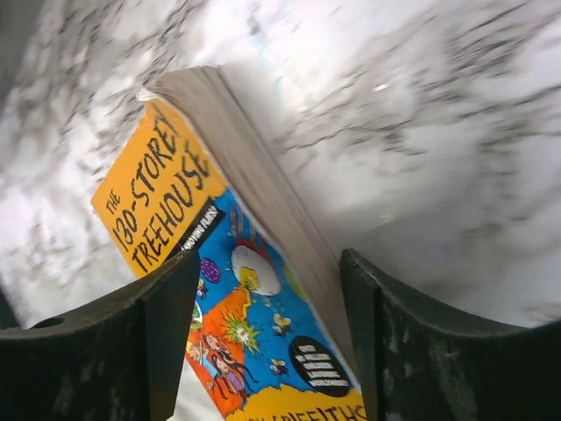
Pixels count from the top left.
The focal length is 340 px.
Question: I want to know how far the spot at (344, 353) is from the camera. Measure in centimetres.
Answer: Maybe 14.3 cm.

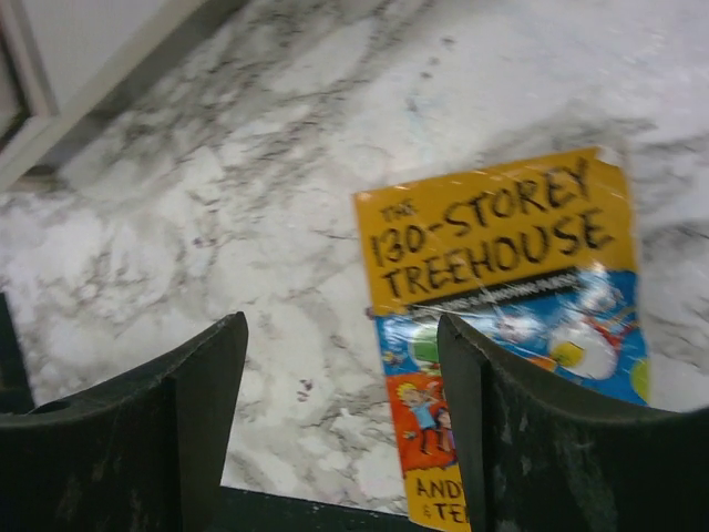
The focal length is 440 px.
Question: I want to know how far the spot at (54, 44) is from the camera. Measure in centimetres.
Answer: Maybe 26.9 cm.

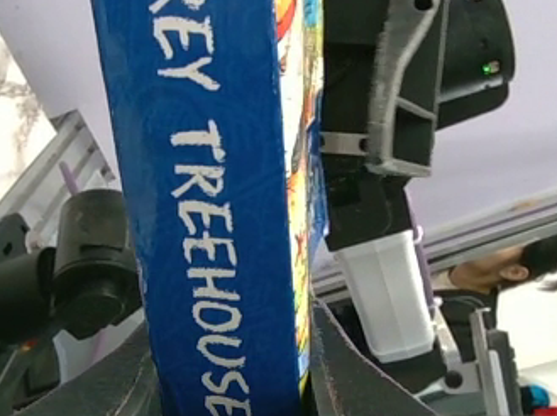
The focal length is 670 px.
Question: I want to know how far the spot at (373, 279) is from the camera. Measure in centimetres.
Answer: Maybe 47.4 cm.

